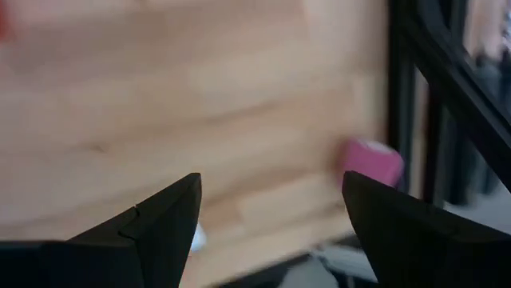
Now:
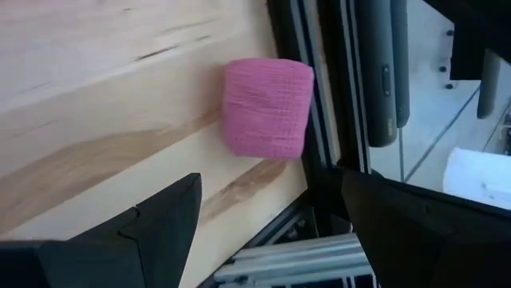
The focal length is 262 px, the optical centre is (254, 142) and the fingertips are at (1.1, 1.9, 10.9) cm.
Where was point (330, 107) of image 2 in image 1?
[418, 170]
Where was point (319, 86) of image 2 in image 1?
[412, 156]
